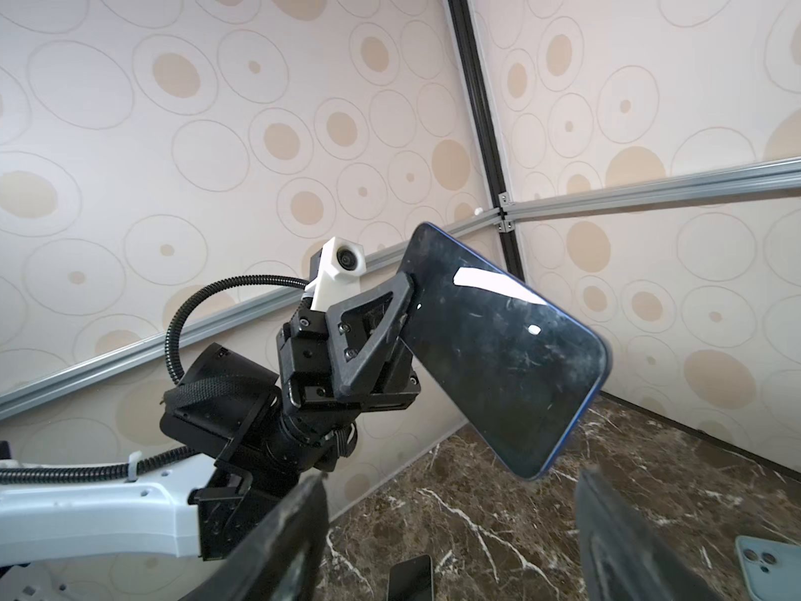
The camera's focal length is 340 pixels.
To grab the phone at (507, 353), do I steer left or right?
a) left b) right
b)
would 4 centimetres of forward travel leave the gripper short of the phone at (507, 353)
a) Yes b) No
a)
